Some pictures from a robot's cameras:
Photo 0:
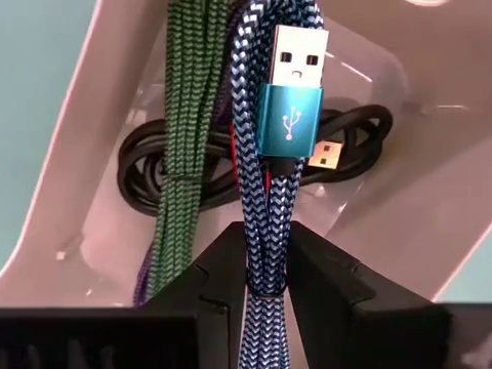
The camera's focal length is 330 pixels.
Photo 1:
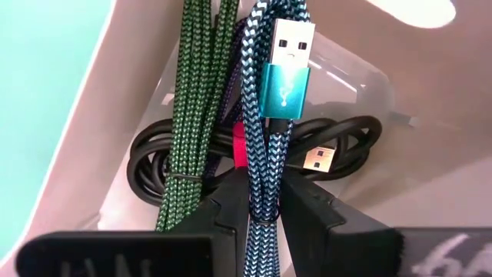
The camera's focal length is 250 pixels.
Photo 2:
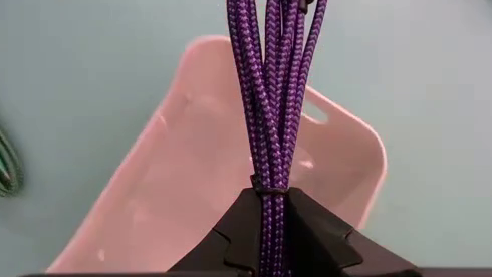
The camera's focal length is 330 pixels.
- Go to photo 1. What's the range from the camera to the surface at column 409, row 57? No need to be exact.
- about 4 inches
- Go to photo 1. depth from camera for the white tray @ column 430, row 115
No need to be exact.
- about 4 inches
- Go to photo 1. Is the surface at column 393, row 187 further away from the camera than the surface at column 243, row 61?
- yes
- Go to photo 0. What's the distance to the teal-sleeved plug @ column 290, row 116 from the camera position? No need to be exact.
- about 3 inches
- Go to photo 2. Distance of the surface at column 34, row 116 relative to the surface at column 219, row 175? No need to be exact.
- about 6 inches
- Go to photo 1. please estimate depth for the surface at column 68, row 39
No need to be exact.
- about 5 inches
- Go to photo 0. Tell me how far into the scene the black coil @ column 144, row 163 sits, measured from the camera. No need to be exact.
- about 6 inches
